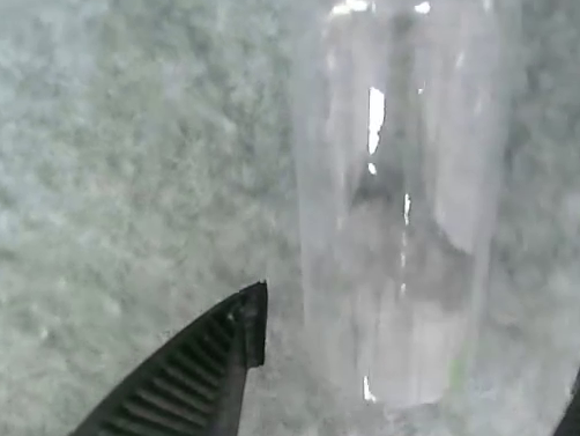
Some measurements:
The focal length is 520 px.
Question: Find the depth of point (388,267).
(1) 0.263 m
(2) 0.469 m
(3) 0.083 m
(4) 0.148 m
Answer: 4

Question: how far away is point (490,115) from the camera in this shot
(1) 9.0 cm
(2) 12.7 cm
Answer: 2

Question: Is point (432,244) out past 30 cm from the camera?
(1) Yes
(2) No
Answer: 2

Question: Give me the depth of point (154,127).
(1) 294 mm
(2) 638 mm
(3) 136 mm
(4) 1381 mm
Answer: 3

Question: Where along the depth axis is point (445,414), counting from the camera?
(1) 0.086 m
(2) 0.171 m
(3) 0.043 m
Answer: 2

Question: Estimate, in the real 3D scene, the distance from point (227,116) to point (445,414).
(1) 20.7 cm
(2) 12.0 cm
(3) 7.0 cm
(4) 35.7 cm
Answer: 2

